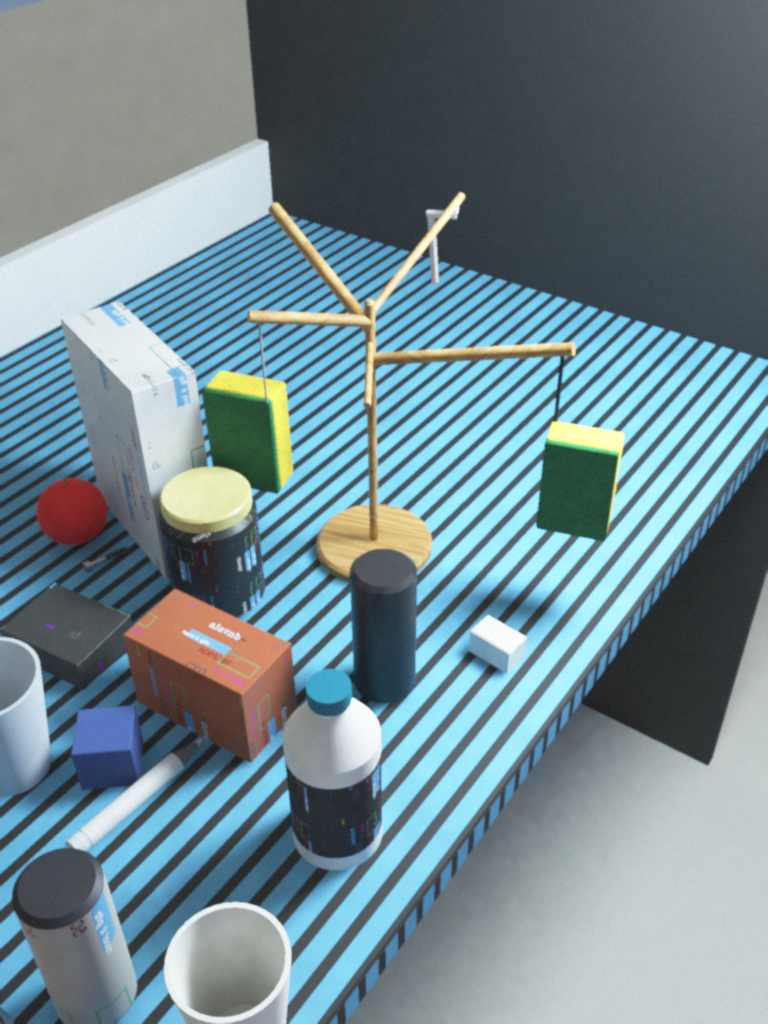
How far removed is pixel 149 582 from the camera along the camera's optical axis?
1026mm

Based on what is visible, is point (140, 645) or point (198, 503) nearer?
point (140, 645)

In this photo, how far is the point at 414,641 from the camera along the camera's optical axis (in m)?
0.880

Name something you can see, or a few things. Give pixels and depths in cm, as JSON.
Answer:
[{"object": "can", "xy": [384, 624], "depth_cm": 84.3}]

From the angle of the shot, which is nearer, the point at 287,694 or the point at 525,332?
the point at 287,694

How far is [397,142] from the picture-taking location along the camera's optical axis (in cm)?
148.0

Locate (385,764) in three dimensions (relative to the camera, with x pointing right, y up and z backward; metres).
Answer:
(0.001, -0.202, -0.859)

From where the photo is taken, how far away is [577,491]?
2.949ft

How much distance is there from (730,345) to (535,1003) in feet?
3.007

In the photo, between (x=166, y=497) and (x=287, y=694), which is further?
(x=166, y=497)

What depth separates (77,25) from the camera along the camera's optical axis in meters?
5.190

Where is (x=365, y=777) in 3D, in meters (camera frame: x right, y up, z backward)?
(-0.013, -0.181, -0.731)

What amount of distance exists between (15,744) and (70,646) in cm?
13.4

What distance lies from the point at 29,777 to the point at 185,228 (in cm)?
93.4

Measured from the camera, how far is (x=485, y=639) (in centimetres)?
92.8

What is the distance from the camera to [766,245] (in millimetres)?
1251

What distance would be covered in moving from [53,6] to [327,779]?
5.722m

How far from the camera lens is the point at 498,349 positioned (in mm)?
874
